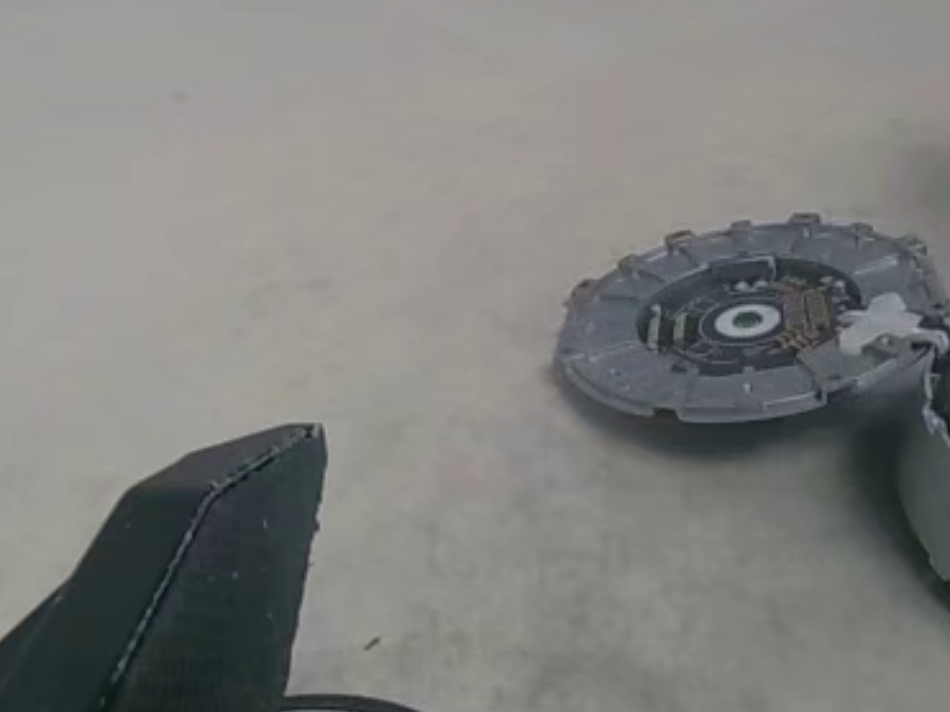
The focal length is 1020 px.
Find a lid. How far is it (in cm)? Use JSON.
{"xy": [743, 323], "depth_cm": 22.2}
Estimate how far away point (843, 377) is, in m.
0.185
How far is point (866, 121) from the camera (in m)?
0.338
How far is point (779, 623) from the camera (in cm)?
17.0
